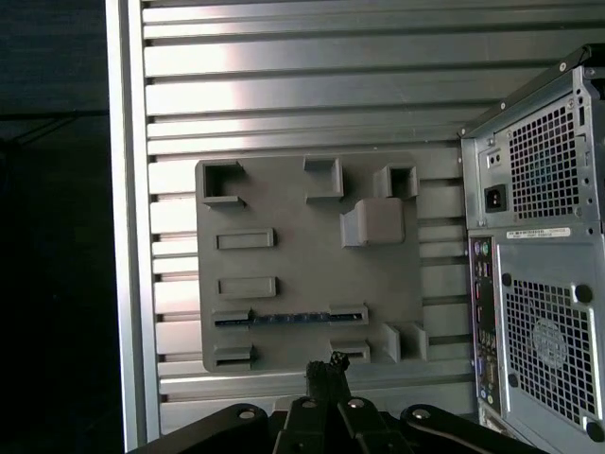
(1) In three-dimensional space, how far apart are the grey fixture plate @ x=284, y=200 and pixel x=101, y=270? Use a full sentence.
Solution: Measured point to point, the grey fixture plate @ x=284, y=200 and pixel x=101, y=270 are 103.9 cm apart.
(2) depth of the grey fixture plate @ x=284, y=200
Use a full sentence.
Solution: The estimated depth of the grey fixture plate @ x=284, y=200 from the camera is 37.0 cm.
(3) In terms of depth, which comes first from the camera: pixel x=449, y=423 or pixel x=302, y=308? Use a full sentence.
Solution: Comparing how far pixel x=449, y=423 and pixel x=302, y=308 are from the camera, the nearer is pixel x=449, y=423.
